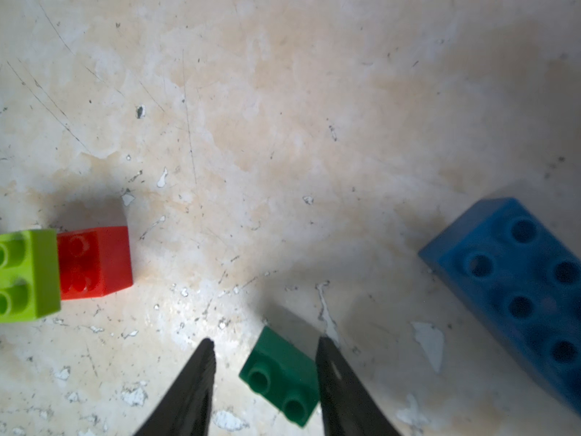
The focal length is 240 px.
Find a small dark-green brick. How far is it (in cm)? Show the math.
Pixel: (279, 382)
Edges: (266, 400), (302, 352)
Apparent size = sqrt((302 - 266)^2 + (400 - 352)^2) = 60 px
Actual size: about 2.4 cm
Depth = focal length * actual size / apparent size = 240 * 2.4 / 60 = 9.6 cm
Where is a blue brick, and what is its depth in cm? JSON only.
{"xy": [521, 287], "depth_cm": 8.0}
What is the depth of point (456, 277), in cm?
8.5
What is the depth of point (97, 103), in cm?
14.3
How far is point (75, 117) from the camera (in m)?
0.146
